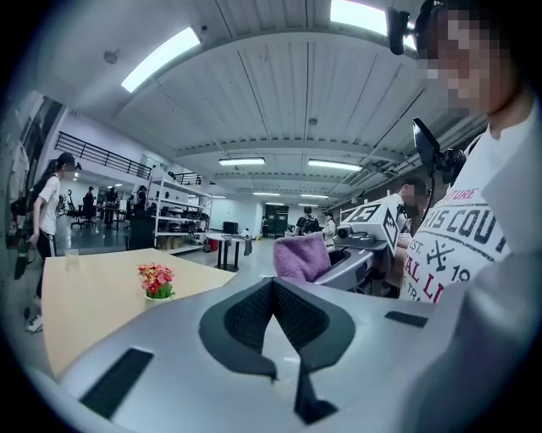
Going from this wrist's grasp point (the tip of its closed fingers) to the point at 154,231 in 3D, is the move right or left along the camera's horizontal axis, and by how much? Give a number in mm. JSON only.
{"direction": "left", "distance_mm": 2436}

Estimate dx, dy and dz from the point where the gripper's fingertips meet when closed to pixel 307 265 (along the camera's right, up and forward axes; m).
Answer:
(0.035, -0.004, 0.033)

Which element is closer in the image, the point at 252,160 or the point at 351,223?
the point at 351,223

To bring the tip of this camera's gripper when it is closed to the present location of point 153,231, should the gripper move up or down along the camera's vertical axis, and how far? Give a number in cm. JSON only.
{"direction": "down", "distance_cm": 24.8}

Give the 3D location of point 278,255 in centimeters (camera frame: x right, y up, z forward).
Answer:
(0.8, -4.6, 14.5)

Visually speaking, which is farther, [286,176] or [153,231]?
[286,176]

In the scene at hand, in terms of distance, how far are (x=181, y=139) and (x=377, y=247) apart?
3856mm

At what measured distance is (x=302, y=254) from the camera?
14.7 cm

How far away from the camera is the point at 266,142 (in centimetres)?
258.1

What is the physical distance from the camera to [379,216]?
154 millimetres

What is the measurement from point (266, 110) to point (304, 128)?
805 millimetres

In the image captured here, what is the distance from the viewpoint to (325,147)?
7.855 feet

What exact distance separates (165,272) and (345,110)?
2.690m

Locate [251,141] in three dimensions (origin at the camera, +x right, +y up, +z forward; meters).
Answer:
(-0.444, 1.702, 2.629)

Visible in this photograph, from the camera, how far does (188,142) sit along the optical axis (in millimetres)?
2624

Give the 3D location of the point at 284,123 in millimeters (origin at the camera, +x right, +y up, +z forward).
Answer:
(244, 1723, 2031)

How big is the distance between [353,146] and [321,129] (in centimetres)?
86.8

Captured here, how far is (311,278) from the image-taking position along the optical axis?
0.446ft

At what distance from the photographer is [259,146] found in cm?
260.1

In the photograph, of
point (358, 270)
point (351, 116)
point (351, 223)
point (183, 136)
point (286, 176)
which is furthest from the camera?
point (286, 176)

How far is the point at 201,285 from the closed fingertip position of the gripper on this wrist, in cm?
72.5

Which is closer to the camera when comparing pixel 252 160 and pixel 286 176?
pixel 252 160

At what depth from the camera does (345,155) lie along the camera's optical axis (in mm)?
2676

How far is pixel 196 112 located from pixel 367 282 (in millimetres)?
2956

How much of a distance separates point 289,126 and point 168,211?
334.5 centimetres

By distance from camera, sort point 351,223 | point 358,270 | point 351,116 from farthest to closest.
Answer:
point 351,116 > point 351,223 > point 358,270

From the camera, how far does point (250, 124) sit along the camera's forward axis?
2132 mm
